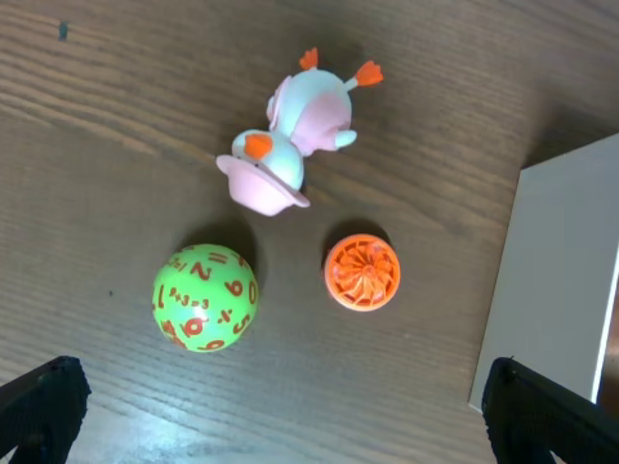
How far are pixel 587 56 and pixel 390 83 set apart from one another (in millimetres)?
172

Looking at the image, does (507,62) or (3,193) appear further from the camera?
(507,62)

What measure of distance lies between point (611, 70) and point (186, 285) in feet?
1.25

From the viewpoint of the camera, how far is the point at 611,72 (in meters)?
0.36

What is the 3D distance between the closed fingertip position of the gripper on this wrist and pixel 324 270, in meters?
0.21

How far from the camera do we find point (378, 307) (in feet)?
1.02

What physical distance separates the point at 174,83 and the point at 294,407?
0.822ft

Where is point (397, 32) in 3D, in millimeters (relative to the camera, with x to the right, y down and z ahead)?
(69, -158, 336)

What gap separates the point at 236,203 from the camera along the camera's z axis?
0.988 ft

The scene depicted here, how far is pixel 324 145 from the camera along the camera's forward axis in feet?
0.90

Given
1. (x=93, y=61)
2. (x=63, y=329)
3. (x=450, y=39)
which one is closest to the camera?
(x=63, y=329)

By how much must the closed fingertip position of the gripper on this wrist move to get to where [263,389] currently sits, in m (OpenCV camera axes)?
(-0.024, 0.077, 0.196)

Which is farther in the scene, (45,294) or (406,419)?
(406,419)

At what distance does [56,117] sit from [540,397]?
326mm

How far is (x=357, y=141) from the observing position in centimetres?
32.1

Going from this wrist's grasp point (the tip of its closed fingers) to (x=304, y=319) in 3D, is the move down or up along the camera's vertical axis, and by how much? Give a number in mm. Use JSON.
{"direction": "down", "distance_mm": 28}

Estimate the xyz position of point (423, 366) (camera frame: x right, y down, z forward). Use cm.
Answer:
(8.2, 9.8, 31.1)

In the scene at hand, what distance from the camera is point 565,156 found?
0.29 metres

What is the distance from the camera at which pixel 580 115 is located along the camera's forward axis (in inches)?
13.95

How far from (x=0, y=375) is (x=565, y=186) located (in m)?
0.40

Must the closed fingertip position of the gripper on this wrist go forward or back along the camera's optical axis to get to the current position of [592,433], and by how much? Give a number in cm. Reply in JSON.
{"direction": "back", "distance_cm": 2.9}

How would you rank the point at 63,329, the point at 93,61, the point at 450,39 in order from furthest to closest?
the point at 450,39 → the point at 93,61 → the point at 63,329

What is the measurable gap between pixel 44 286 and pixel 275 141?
0.19 metres

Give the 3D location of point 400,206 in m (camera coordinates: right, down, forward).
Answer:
(0.067, -0.019, 0.321)

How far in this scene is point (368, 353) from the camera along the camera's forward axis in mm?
305

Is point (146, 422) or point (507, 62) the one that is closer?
point (146, 422)

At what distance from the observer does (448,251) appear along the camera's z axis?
1.061 feet
